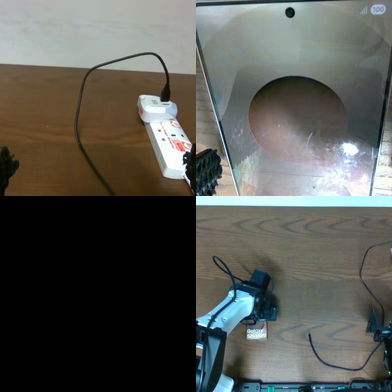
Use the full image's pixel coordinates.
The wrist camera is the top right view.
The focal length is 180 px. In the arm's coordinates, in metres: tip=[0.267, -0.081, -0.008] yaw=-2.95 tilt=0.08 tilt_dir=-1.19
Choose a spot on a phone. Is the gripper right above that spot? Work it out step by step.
Phone: pixel (299, 109)
Where the gripper would land: (309, 161)
Gap right in the picture ≈ -0.005 m
Gap up in the picture ≈ 0.032 m
Picture right, in the arm's axes = (cos(yaw), sin(yaw)) = (cos(-2.95), sin(-2.95)) = (-0.982, -0.190)
Picture up, in the arm's axes = (-sin(yaw), cos(yaw)) = (0.190, -0.982)
Move = gap right × picture right + gap up × picture up = -0.005 × (-0.982, -0.190) + 0.032 × (0.190, -0.982) = (0.011, -0.030) m
Goal = tip + move = (0.267, -0.081) + (0.011, -0.030) = (0.278, -0.111) m
Distance to move = √(0.011² + (-0.030)²) = 0.032 m
Lined up (within 0.02 m)? 0.032 ≥ 0.02, so no
